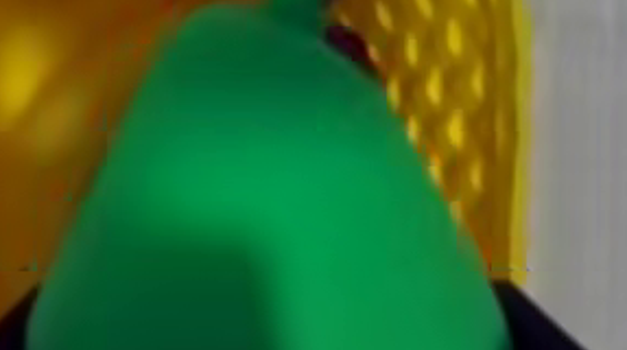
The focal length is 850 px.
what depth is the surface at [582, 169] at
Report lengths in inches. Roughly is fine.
14 inches from the camera.

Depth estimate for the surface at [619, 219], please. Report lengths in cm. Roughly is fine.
36 centimetres.

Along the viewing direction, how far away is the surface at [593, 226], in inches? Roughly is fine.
Approximately 14 inches.

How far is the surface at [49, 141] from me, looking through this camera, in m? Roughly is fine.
It's roughly 0.27 metres from the lens.

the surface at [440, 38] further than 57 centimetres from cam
nope

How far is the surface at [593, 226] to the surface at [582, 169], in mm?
It's about 26 millimetres.

